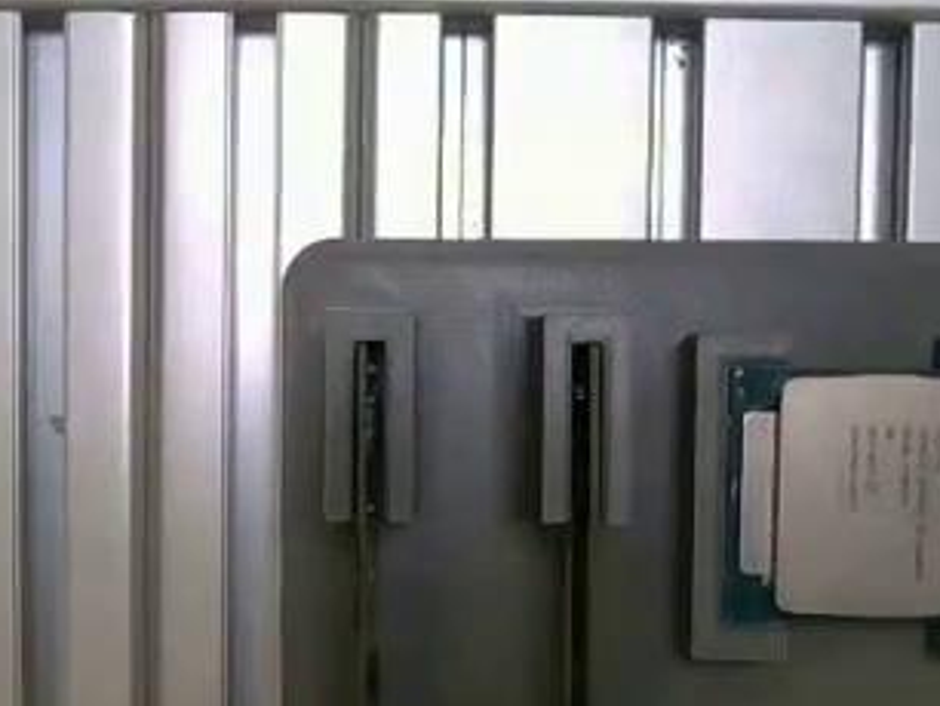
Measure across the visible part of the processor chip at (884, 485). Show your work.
Real size ≈ 4.2 cm
Edge pixels: (879, 618), (889, 376)
Apparent size = √((889 - 879)² + (618 - 376)²) = 242 px
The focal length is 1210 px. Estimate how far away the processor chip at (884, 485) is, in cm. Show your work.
Depth = focal length · real size / apparent size = 1210 · 4.2 / 242 = 21.0 cm
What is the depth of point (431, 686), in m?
0.224
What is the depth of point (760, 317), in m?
0.221
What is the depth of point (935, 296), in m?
0.221
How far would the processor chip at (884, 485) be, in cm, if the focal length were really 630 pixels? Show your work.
Depth = focal length · real size / apparent size = 630 · 4.2 / 242 = 10.9 cm
